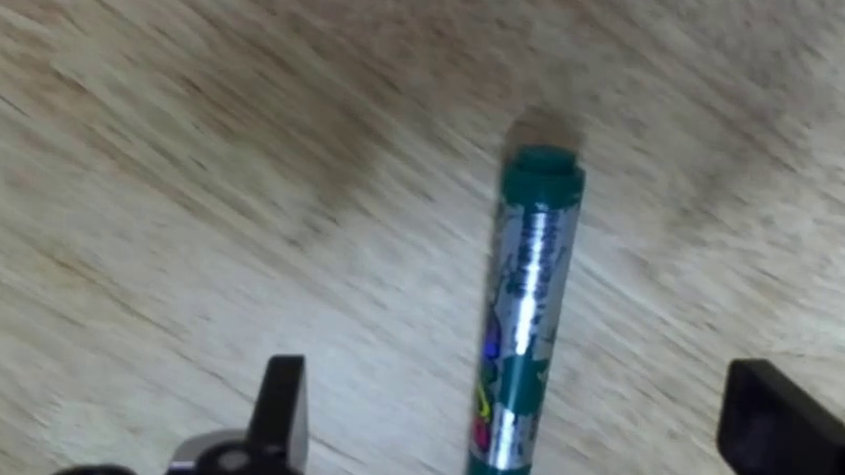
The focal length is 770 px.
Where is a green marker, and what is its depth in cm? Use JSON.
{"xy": [541, 179], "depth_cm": 18.1}
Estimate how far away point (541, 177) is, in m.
0.181
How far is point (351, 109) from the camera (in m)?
0.194
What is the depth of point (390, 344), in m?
0.218
